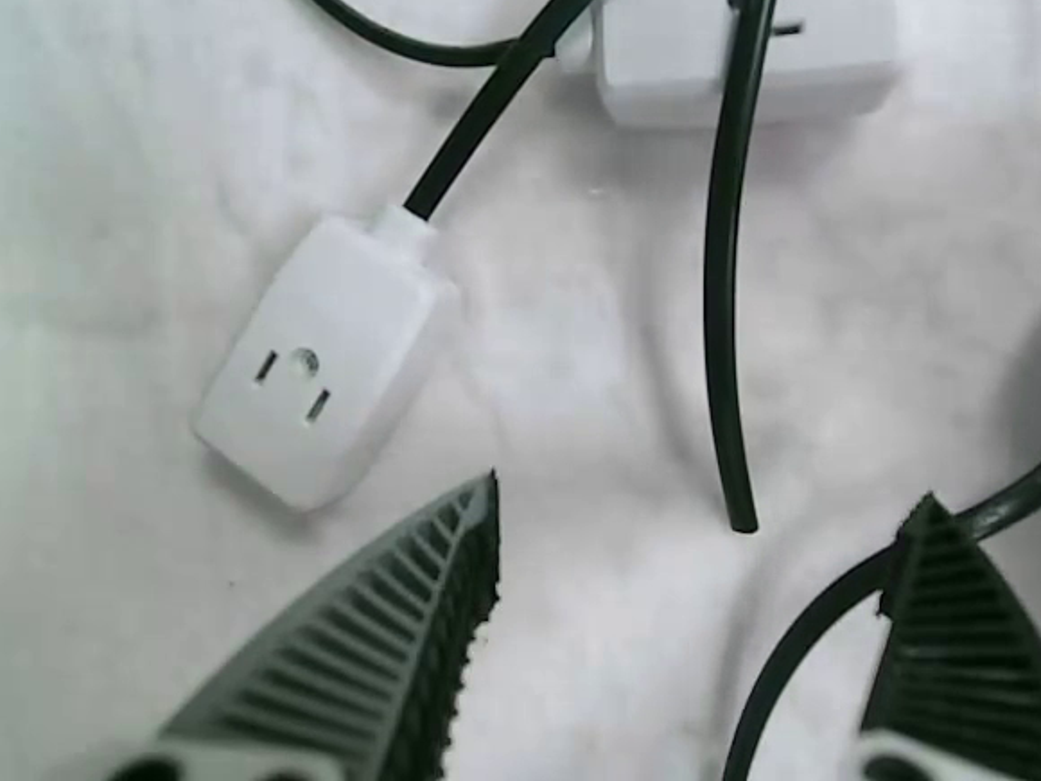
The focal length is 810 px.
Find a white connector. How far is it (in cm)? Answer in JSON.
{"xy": [332, 358], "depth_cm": 12.7}
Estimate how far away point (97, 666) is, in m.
0.157
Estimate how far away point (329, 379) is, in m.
0.127
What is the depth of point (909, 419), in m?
0.130
